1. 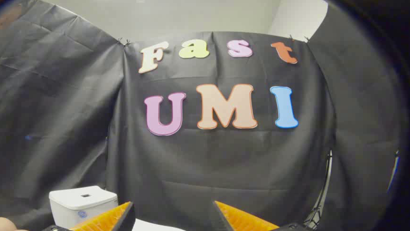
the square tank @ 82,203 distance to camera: 35.3cm
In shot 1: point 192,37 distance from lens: 116.7cm
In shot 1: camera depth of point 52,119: 49.6cm
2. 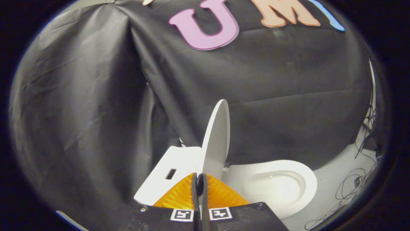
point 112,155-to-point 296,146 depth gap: 10.2cm
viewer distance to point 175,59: 51.8cm
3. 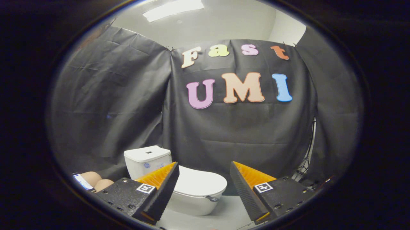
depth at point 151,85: 82.0cm
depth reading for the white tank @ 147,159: 47.8cm
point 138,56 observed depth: 67.6cm
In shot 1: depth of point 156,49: 115.2cm
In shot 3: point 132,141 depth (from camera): 63.7cm
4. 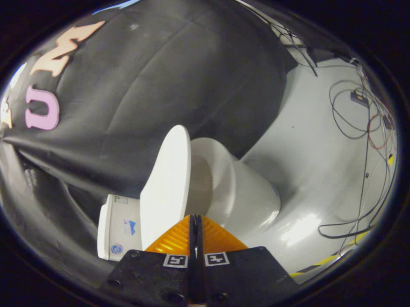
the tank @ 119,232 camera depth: 31.3cm
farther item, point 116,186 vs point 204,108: Point 116,186
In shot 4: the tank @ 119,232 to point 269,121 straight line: 71.5cm
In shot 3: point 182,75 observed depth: 100.1cm
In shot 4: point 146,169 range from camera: 57.8cm
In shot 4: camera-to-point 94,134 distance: 41.6cm
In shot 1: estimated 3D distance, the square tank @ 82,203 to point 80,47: 112.9cm
